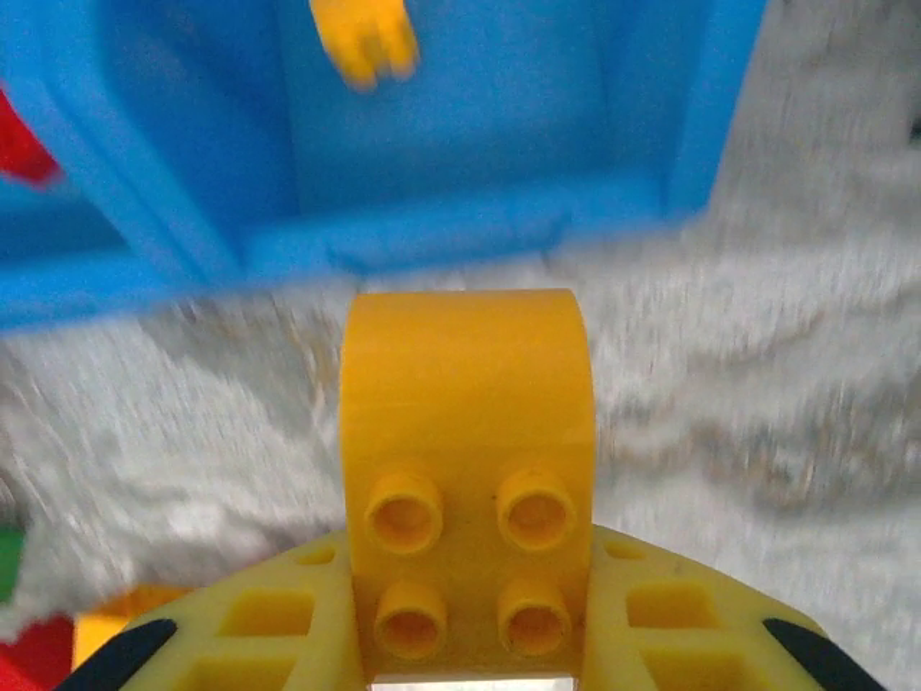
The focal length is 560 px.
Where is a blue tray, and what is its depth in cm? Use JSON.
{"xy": [432, 238], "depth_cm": 16.9}
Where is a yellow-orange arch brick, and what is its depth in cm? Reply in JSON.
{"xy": [464, 418], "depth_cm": 6.8}
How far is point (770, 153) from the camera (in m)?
0.213
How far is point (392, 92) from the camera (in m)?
0.225
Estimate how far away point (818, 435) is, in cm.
20.9
